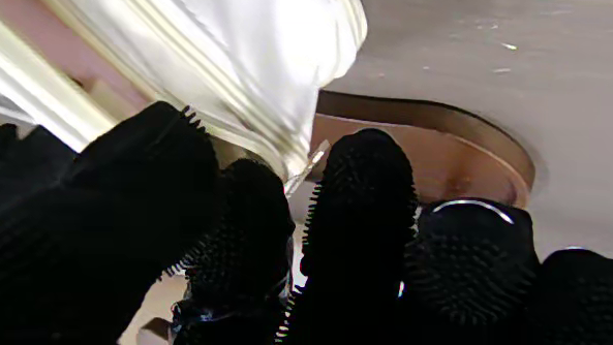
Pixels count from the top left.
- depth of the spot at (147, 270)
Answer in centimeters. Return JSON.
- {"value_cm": 7.7}
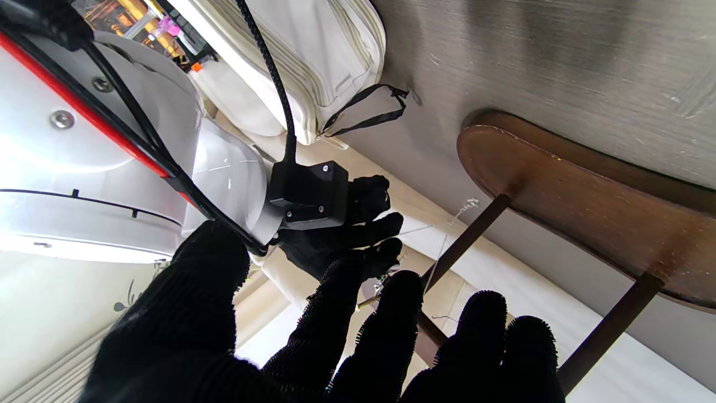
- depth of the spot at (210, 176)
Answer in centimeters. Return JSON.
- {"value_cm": 18.1}
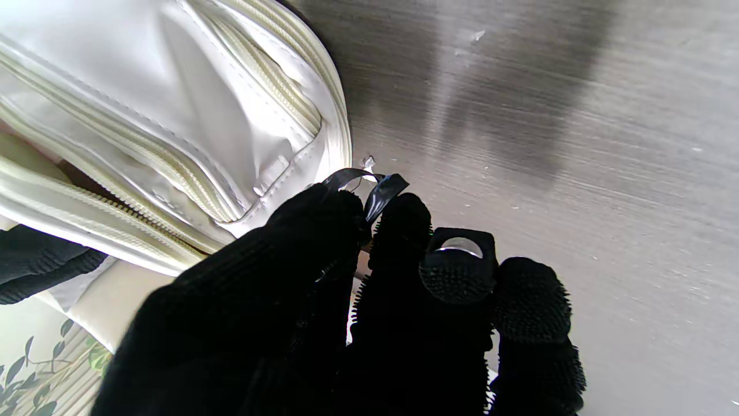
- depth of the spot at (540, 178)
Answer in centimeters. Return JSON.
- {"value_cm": 12.2}
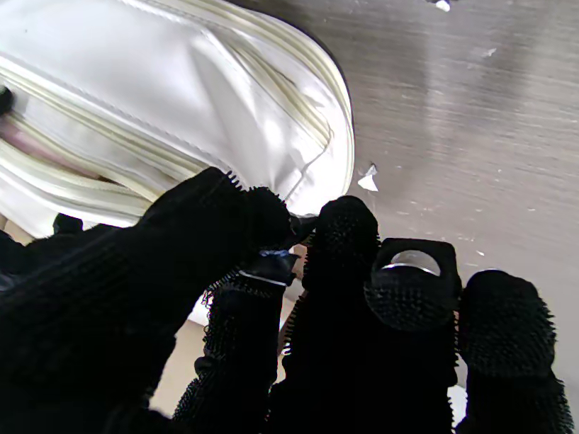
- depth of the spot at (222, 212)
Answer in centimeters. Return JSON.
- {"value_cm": 8.8}
